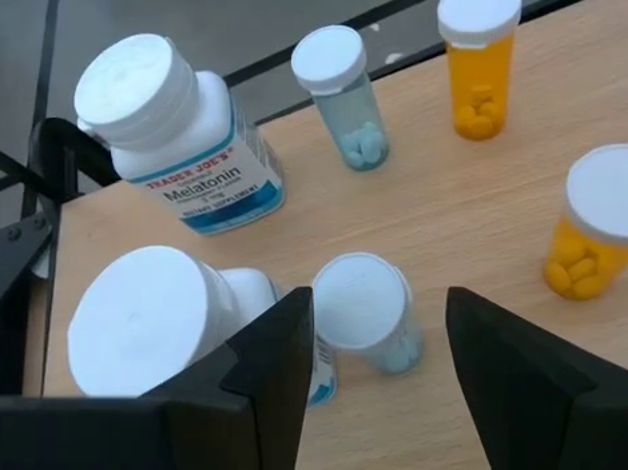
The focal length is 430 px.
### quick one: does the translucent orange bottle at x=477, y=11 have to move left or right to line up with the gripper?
left

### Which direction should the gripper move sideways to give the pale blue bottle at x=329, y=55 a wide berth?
right

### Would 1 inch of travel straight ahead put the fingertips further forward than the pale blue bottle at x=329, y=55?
nope

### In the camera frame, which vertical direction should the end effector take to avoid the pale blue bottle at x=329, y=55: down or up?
down

